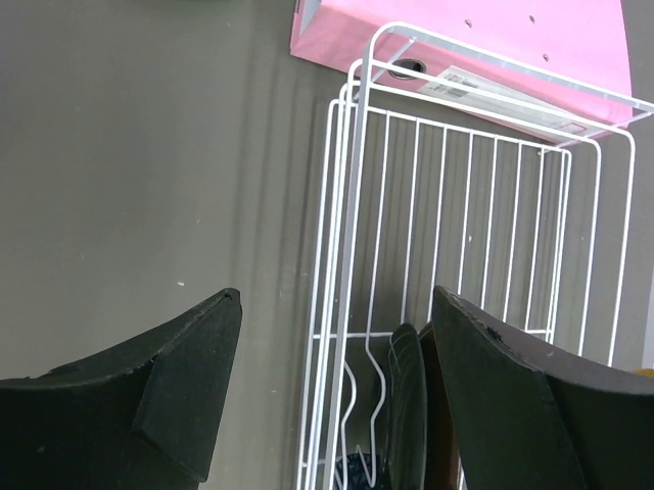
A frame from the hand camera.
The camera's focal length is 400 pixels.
Question: If the photo were rotated a quarter turn counterclockwise, would the pink box located at x=570, y=38 end up nearer the top or bottom?
Answer: top

Question: If the gripper needs to reach the white label located at x=453, y=74, does it go left or right from the camera's viewpoint?
Answer: right

